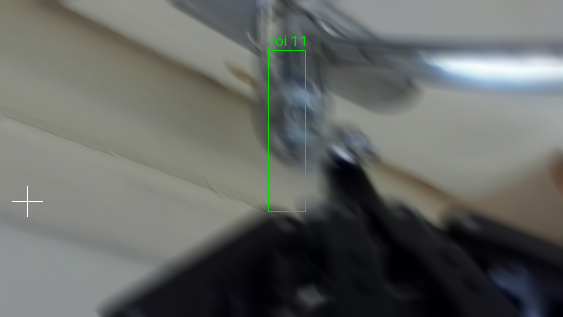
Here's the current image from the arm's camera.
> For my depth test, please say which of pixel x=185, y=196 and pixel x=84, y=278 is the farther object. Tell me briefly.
The farther one is pixel x=185, y=196.
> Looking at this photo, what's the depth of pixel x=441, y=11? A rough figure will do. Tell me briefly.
I'd say 0.33 m.
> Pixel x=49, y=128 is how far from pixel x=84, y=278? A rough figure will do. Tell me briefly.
Straight line: 0.11 m.
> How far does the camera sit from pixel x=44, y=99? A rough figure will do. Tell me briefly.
I'd estimate 0.30 m.
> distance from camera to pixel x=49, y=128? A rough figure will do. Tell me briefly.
Around 0.30 m.
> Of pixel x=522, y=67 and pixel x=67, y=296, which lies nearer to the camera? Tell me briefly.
Pixel x=522, y=67, it seems.
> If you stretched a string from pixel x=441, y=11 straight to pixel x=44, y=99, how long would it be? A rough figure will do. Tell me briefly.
Somewhere around 0.29 m.
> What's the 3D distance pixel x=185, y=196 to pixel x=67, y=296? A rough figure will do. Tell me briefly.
It's about 0.11 m.
